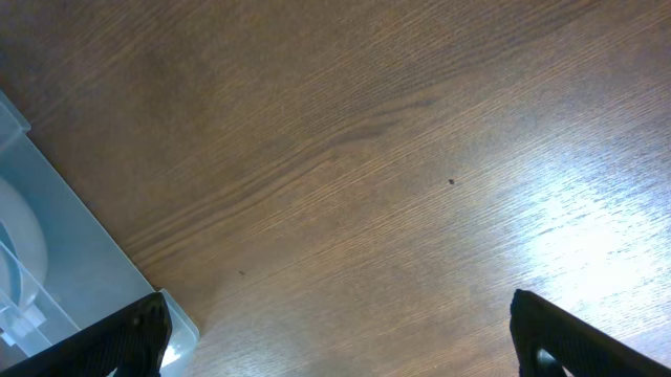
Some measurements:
**Question:** Camera-to-spot at pixel (221,361) range (cm)? Answer in a sentence.
**Answer:** In camera coordinates, the spot at pixel (221,361) has a depth of 37.7 centimeters.

**Question:** Which one is farther, camera-wise: the spot at pixel (603,189) or the spot at pixel (43,214)? Answer in a sentence.
**Answer:** When the spot at pixel (603,189) and the spot at pixel (43,214) are compared by camera distance, the farther is the spot at pixel (43,214).

**Question:** Range to the spot at pixel (605,64) (cm)? Answer in a sentence.
**Answer:** The spot at pixel (605,64) has a depth from the camera of 26.7 centimeters.

**Question:** Distance of the spot at pixel (450,269) from the lens (cm)? Answer in a sentence.
**Answer:** From the viewpoint of this photo, the spot at pixel (450,269) is 32.2 centimeters away.

**Question:** How far back from the lens is the spot at pixel (414,288) (cm)? Answer in a sentence.
**Answer:** The spot at pixel (414,288) lies at roughly 33.1 centimeters from the camera.

**Question:** Roughly how far is the spot at pixel (603,189) from the spot at pixel (252,151) in the actual scene (cm)? Answer in a sentence.
**Answer:** The segment joining the spot at pixel (603,189) and the spot at pixel (252,151) has a length of 31.1 centimeters.

